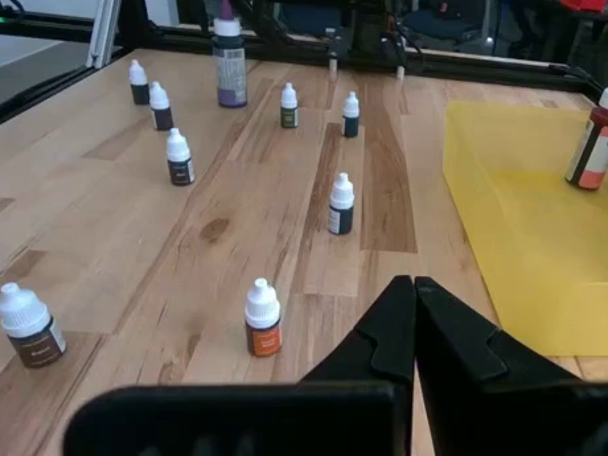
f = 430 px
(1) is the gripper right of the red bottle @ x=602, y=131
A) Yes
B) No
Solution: B) No
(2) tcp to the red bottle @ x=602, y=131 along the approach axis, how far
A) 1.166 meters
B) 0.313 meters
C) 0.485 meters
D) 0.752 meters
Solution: B) 0.313 meters
